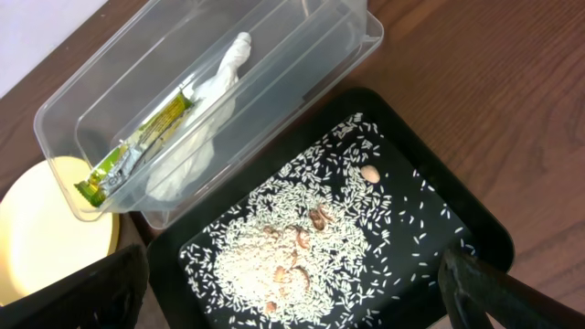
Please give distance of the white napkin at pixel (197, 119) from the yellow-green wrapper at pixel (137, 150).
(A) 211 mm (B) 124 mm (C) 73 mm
(C)
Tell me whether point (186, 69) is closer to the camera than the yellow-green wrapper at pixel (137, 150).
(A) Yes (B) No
(B)
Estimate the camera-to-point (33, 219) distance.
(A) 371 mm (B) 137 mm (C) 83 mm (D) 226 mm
(A)
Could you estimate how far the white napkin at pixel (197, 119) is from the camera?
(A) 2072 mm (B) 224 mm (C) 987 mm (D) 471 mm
(B)
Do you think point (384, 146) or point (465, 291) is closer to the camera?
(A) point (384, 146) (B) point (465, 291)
(B)
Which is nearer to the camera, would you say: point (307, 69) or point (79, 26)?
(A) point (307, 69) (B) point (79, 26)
(A)
